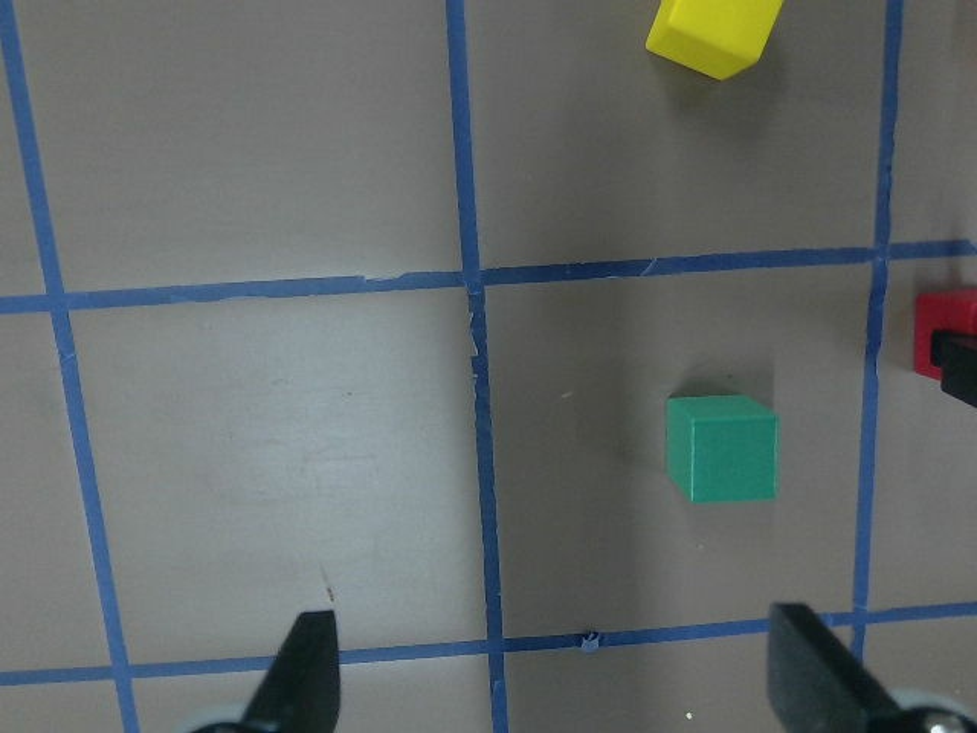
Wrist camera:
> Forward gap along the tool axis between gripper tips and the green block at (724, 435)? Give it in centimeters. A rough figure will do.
Roughly 23 cm ahead of the tips.
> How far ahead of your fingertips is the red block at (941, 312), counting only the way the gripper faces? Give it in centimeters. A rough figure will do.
About 26 cm along the axis.
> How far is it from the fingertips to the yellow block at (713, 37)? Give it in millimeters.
About 304 mm from the yellow block at (713, 37).
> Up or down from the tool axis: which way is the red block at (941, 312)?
You'd move up.
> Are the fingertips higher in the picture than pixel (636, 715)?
Yes.
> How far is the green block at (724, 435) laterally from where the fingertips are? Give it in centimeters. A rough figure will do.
Something like 11 cm to the right.
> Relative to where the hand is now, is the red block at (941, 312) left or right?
From what I can see, right.
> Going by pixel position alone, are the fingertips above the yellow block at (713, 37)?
No.
